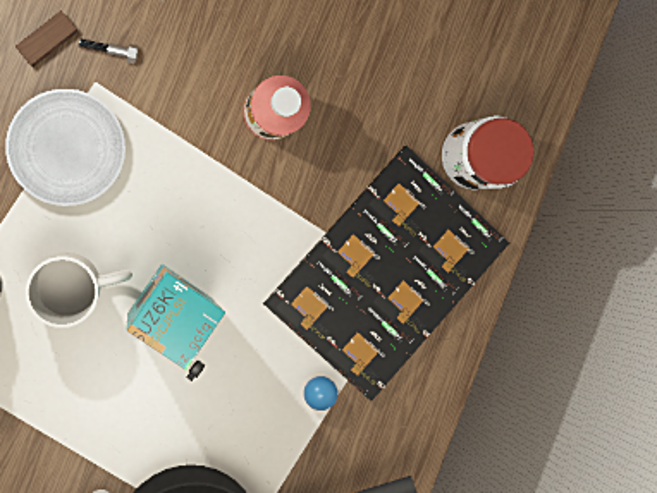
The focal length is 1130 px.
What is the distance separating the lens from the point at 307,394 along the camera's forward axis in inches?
50.98

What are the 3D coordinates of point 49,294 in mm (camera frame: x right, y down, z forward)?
(-313, 54, 1266)

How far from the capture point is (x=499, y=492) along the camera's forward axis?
5.365 ft

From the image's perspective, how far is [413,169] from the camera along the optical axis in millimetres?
1323

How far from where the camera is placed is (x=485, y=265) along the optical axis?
1342 millimetres

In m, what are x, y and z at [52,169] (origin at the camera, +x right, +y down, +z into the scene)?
(-0.309, -0.087, 1.262)

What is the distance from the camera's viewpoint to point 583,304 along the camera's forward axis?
1.60 metres

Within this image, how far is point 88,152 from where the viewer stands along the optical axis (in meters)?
1.27

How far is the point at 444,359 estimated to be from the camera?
135.3 centimetres

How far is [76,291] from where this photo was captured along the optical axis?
127.1 cm

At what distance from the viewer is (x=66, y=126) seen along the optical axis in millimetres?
1263

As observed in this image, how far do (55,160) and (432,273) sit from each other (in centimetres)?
45.2

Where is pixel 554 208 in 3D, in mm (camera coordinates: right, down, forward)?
(370, -62, 1853)
